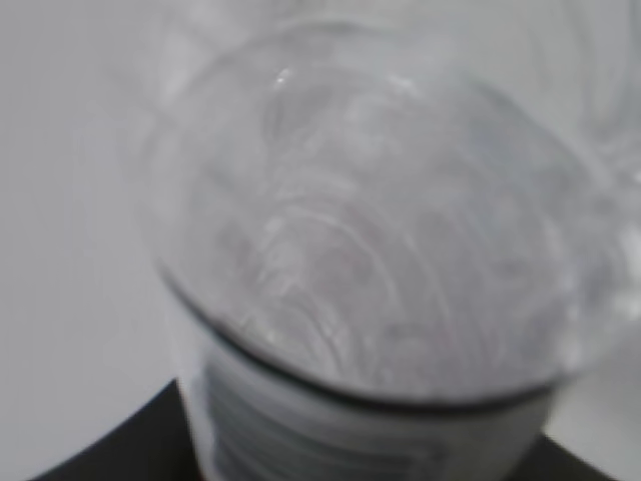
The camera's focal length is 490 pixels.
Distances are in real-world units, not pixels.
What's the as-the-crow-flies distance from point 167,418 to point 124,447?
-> 8 millimetres.
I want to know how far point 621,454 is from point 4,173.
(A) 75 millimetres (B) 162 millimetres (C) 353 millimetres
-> C
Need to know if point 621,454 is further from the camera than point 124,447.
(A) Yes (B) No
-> A
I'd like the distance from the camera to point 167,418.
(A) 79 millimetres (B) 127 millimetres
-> A
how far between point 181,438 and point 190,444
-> 2 millimetres.
